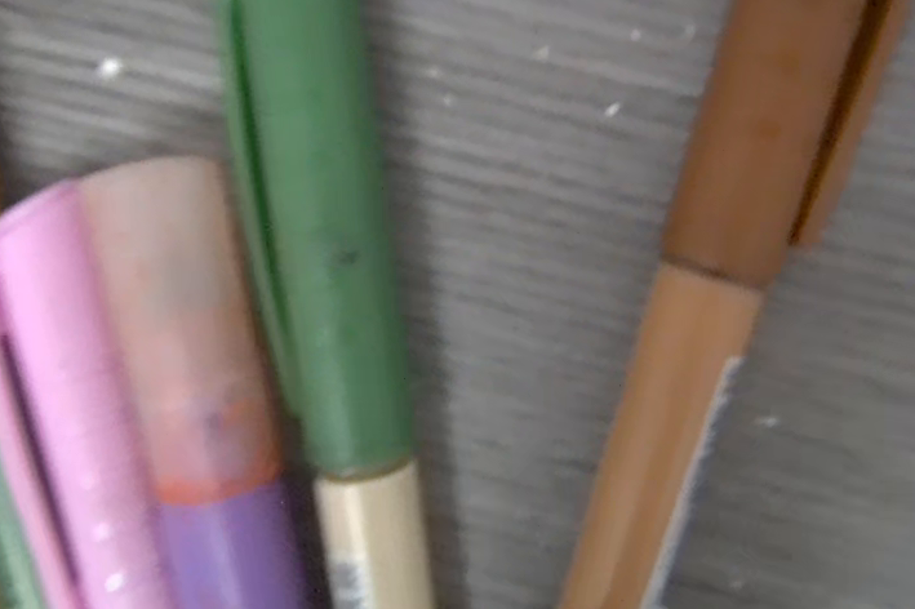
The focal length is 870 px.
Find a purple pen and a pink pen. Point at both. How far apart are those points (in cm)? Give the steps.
Purple pen: at (161, 230), depth ≈ 9.7 cm
Pink pen: at (25, 278), depth ≈ 9.6 cm
Gap across the image ≈ 1.6 cm
Depth gap = 9.7 − 9.6 = 0.1 cm
Distance = √(gap across the image² + depth gap²) = √(1.6² + 0.1²) = 1.6 cm
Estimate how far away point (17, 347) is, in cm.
9.9
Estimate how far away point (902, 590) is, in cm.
10.3
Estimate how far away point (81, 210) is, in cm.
9.7
